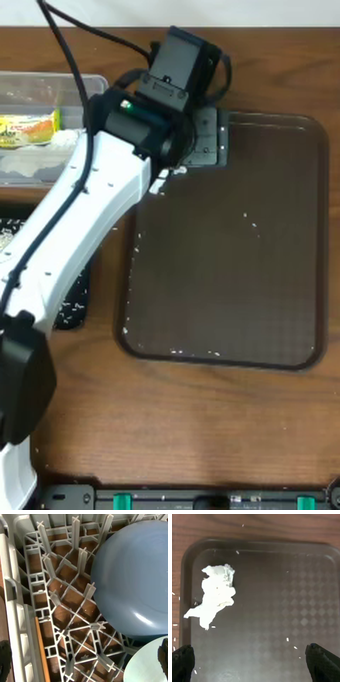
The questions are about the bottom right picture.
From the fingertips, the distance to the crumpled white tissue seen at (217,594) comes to 14.5 centimetres.
